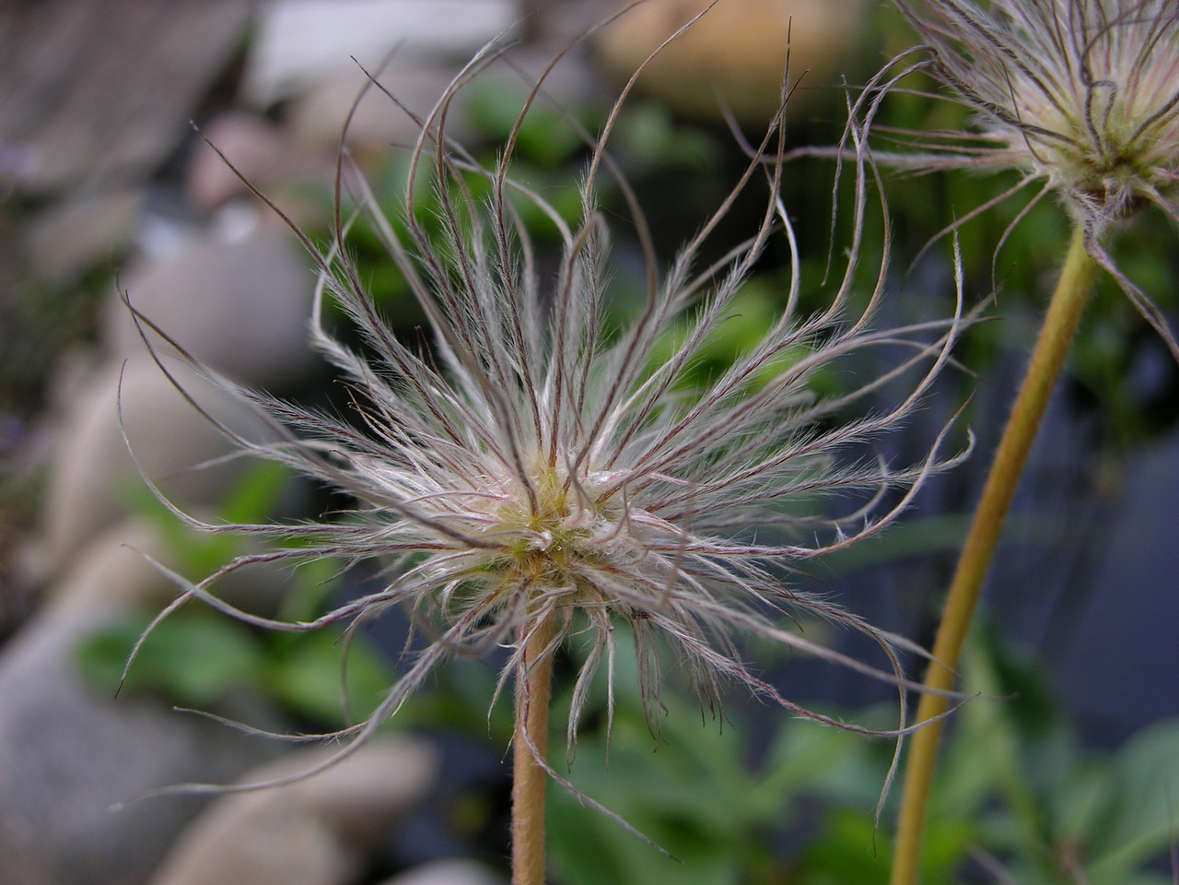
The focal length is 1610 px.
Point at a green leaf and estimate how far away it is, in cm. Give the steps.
Position in the image: (175, 656)
Edges: (78, 656), (262, 656)
Span in pixels = 262 - 78 = 184 px
Real span ≈ 4.5 cm
Depth = focal length · real span / span in pixels = 1610 · 4.5 / 184 = 39.4 cm
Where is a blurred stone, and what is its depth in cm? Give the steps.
Position in the image: (156, 449)
Edges: (33, 569), (217, 390)
Span in pixels = √((217 - 33)² + (569 - 390)²) = 257 px
Real span ≈ 7.5 cm
Depth = focal length · real span / span in pixels = 1610 · 7.5 / 257 = 47.0 cm
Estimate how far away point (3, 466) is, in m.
0.51
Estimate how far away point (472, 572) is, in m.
0.22
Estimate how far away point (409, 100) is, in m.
0.60
